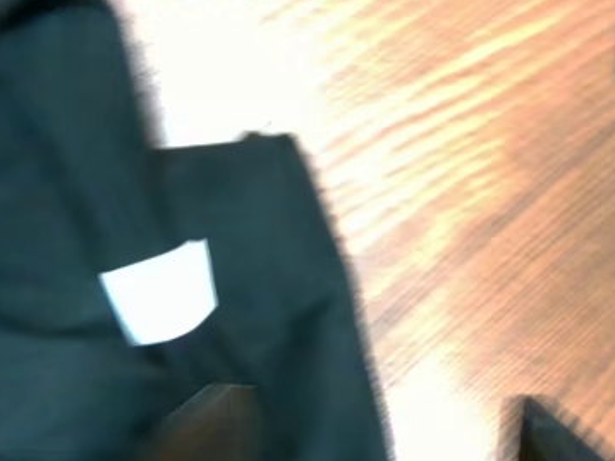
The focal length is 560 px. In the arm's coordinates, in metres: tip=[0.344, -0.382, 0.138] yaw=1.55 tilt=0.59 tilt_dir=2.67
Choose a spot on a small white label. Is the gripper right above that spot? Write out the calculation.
Small white label: at (162, 293)
Spot straight below the gripper: (288, 328)
Error right in the image ≈ -0.043 m
Error up in the image ≈ 0.015 m
Image right, in the arm's axes = (cos(yaw), sin(yaw)) = (cos(1.55), sin(1.55)) = (0.021, 1.000)
Image up, in the arm's axes = (-sin(yaw), cos(yaw)) = (-1.000, 0.021)
Move = error right × image right + error up × image up = -0.043 × (0.021, 1.000) + 0.015 × (-1.000, 0.021) = (-0.016, -0.043) m
Target = tip + move = (0.344, -0.382) + (-0.016, -0.043) = (0.328, -0.425) m
Distance to move = √((-0.016)² + (-0.043)²) = 0.046 m
Lined up (within 0.02 m)? 0.046 ≥ 0.02, so no
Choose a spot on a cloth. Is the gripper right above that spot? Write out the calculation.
Cloth: at (9, 193)
Spot straight below the gripper: (288, 328)
Error right in the image ≈ -0.083 m
Error up in the image ≈ 0.044 m
Image right, in the arm's axes = (cos(yaw), sin(yaw)) = (cos(1.55), sin(1.55)) = (0.021, 1.000)
Image up, in the arm's axes = (-sin(yaw), cos(yaw)) = (-1.000, 0.021)
Move = error right × image right + error up × image up = -0.083 × (0.021, 1.000) + 0.044 × (-1.000, 0.021) = (-0.046, -0.082) m
Target = tip + move = (0.344, -0.382) + (-0.046, -0.082) = (0.298, -0.464) m
Distance to move = √((-0.046)² + (-0.082)²) = 0.094 m
Lined up (within 0.02 m)? 0.094 ≥ 0.02, so no
